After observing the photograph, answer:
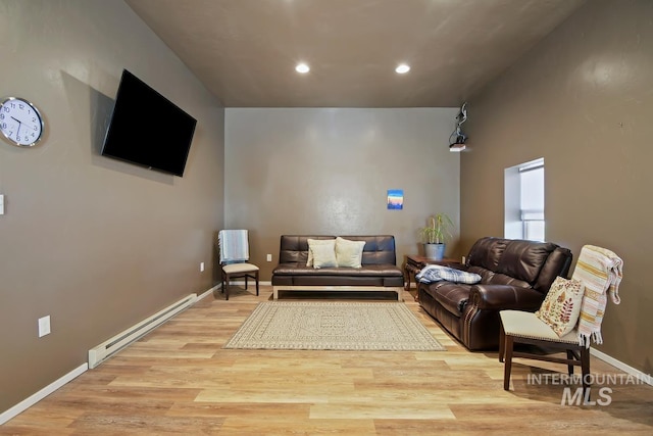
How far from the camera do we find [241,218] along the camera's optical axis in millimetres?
5062

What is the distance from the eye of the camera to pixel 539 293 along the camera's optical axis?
8.04 ft

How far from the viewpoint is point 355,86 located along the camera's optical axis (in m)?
4.13

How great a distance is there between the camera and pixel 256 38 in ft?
9.82

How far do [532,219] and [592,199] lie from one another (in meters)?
1.11

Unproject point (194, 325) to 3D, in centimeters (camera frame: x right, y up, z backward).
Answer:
(-144, -117, -316)

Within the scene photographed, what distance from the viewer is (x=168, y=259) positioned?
331cm

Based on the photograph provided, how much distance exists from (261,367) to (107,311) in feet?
4.52

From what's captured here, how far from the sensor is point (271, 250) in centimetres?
505

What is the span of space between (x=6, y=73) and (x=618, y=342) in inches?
178

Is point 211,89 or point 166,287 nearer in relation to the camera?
point 166,287

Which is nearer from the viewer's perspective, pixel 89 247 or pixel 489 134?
pixel 89 247

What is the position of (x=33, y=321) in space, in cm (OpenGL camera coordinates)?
(-183, -64, -181)

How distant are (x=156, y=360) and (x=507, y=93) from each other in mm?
4792

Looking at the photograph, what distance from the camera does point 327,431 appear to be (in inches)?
62.7

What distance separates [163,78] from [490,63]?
12.5ft

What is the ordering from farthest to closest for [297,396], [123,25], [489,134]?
[489,134]
[123,25]
[297,396]

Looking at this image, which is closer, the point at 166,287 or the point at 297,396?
the point at 297,396

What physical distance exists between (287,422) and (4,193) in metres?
2.08

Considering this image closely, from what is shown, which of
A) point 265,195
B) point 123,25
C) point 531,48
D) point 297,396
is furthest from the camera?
point 265,195

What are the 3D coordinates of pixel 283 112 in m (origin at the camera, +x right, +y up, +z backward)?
(-0.75, 1.83, -5.03)

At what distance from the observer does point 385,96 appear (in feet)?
14.8

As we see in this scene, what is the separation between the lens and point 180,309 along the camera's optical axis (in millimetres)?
3475
